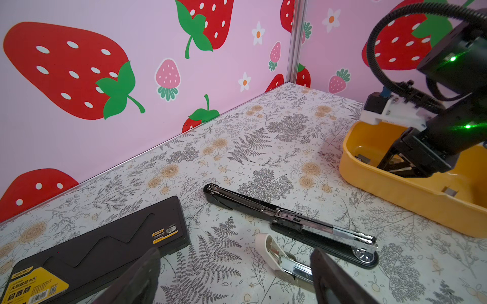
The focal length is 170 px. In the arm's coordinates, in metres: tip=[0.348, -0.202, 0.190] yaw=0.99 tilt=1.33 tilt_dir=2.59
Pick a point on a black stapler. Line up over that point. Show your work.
Black stapler: pixel (290, 221)
Where the gripper would land: below the picture
Gap right in the picture ≈ 0.069 m
Gap up in the picture ≈ 0.104 m
Picture right, in the arm's axes = (cos(yaw), sin(yaw)) = (cos(0.99), sin(0.99)) = (0.549, 0.836)
Picture up, in the arm's axes = (-sin(yaw), cos(yaw)) = (-0.836, 0.549)
Move = gap right × picture right + gap up × picture up = 0.069 × (0.549, 0.836) + 0.104 × (-0.836, 0.549) = (-0.049, 0.115) m
Target = tip + move = (0.348, -0.202) + (-0.049, 0.115) = (0.299, -0.087) m
Length of the move = √((-0.049)² + 0.115²) = 0.125 m
Already lined up (within 0.02 m)? 0.125 ≥ 0.02, so no
